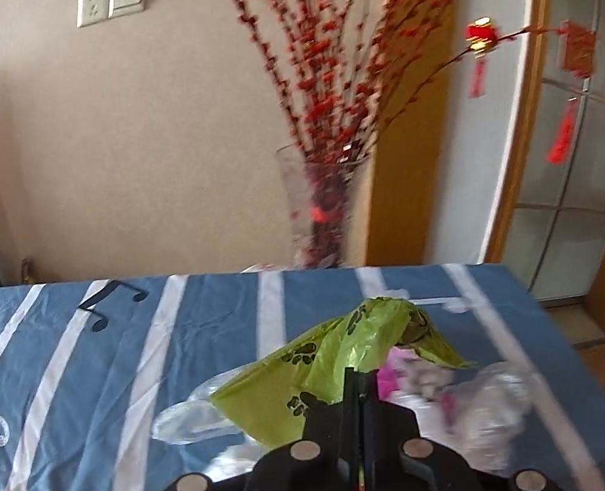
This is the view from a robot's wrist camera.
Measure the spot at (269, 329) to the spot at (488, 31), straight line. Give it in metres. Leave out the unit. 0.36
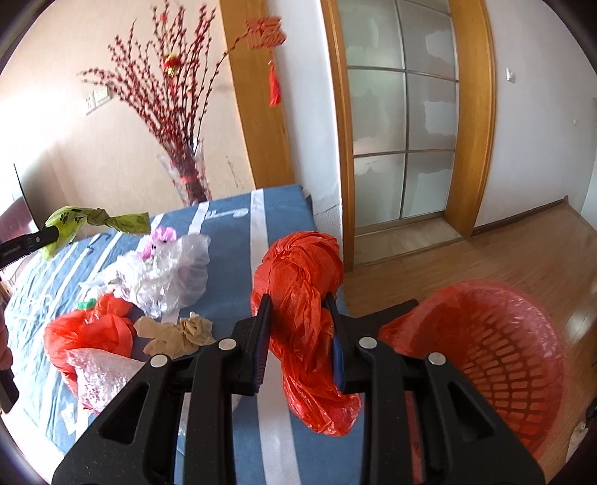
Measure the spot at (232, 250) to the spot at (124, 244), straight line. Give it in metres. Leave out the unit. 0.30
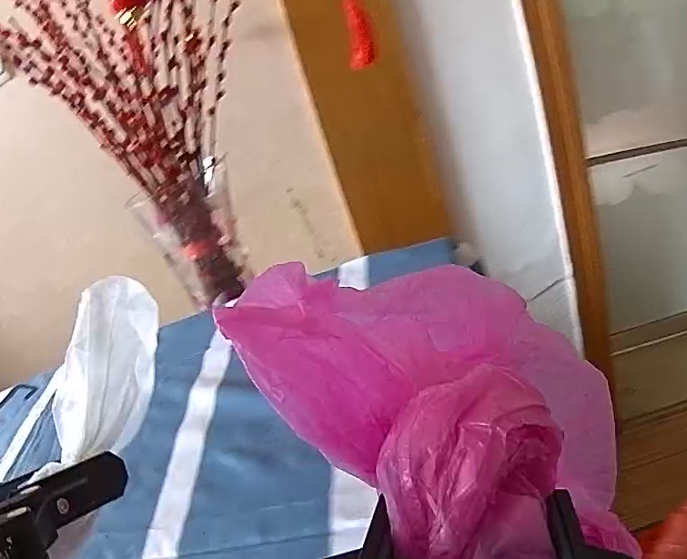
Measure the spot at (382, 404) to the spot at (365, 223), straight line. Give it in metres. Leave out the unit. 0.84
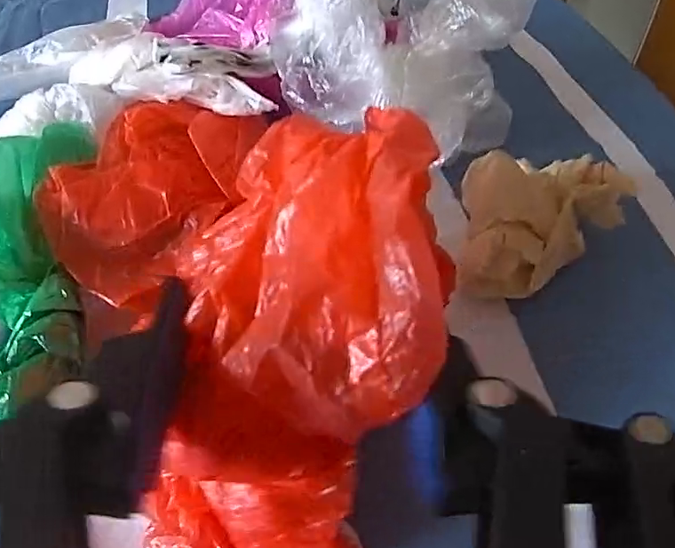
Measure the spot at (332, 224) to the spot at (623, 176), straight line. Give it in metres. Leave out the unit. 0.15
